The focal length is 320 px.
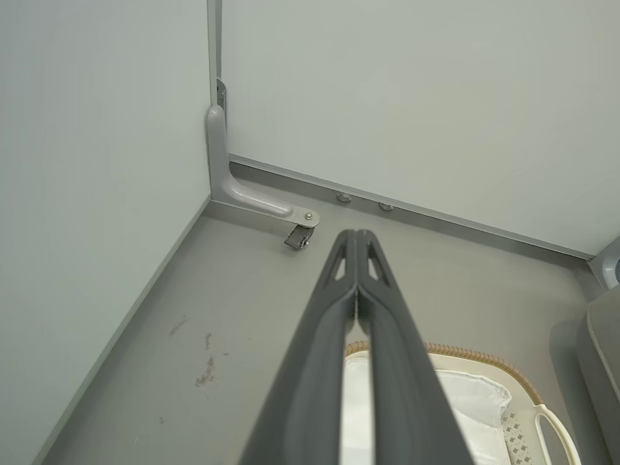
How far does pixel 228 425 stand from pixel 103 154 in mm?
369

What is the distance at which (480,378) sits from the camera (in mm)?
412

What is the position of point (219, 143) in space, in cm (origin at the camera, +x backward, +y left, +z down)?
(-52.1, 14.4, -14.5)

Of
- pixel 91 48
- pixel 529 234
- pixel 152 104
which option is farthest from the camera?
pixel 529 234

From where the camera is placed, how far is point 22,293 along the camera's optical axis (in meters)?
0.263

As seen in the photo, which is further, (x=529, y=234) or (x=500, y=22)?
(x=529, y=234)

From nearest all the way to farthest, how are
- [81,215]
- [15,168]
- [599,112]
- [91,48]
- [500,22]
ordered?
[15,168] → [91,48] → [81,215] → [500,22] → [599,112]

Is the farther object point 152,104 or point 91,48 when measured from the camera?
point 152,104

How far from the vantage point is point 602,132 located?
1.634 ft

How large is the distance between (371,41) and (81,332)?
1.793ft

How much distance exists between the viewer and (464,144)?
1.879 ft

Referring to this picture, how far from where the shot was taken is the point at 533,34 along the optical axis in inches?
16.68

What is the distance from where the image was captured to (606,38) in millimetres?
403

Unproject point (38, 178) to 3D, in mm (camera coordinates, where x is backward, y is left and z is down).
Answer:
(-246, 200, -40)

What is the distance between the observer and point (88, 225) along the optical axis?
1.035ft

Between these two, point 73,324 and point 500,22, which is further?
point 500,22

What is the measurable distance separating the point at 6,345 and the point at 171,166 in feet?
0.828

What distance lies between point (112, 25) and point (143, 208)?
20.1 cm

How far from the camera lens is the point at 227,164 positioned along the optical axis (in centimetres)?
56.9

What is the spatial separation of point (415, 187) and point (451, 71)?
0.804 feet

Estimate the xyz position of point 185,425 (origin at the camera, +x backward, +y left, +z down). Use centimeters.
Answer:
(-43.6, 16.3, 25.6)

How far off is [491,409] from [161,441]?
43.9cm

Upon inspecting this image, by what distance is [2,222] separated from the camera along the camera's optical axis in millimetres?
228
